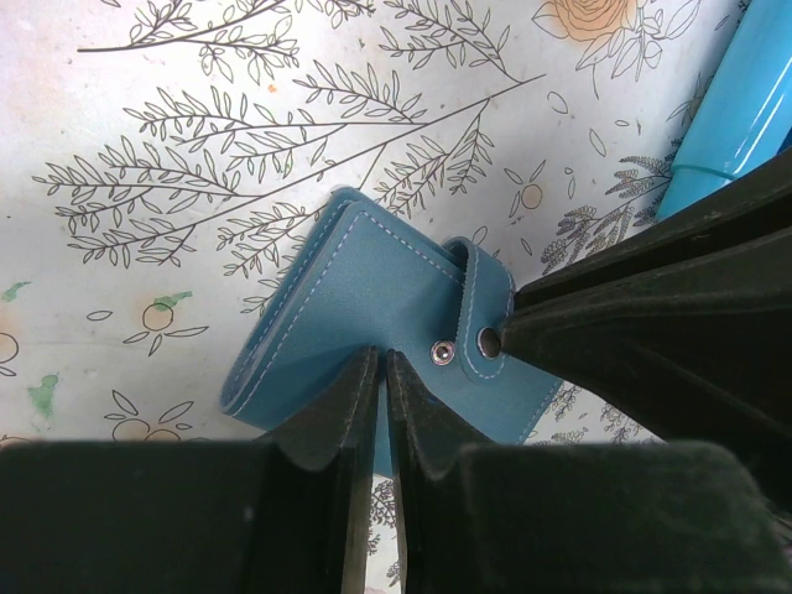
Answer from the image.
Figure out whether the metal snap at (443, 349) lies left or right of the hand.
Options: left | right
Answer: right
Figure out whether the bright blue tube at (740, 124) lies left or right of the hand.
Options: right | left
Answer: right
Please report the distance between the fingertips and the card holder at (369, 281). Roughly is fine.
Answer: 1 inch
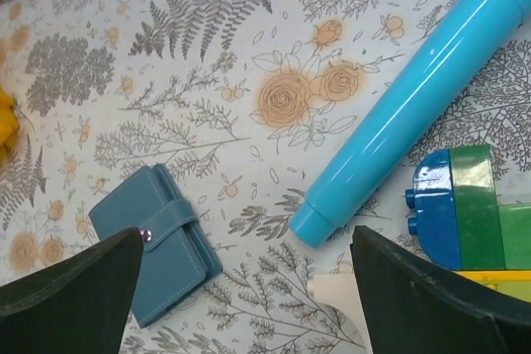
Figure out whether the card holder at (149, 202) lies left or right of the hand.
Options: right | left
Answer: left
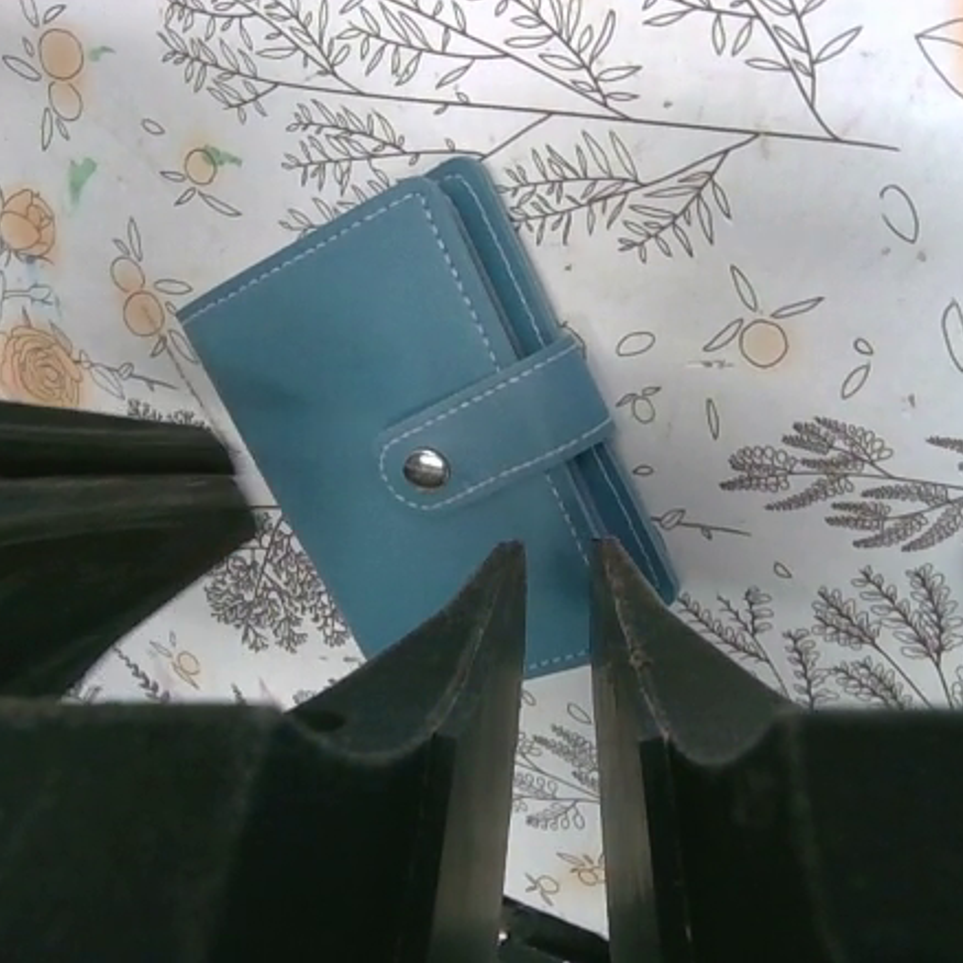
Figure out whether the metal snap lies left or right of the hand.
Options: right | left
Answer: left
